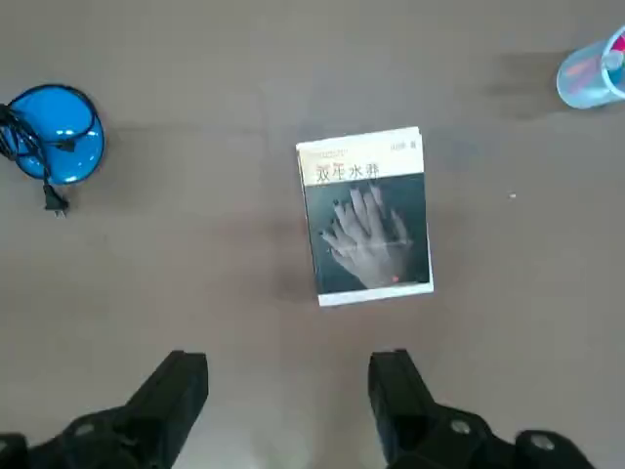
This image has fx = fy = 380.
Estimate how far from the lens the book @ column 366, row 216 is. 0.531m.
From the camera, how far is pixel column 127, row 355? 0.630m.
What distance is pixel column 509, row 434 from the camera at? 0.659m.
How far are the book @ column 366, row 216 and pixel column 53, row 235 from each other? 0.488m.
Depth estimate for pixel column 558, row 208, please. 0.580m.
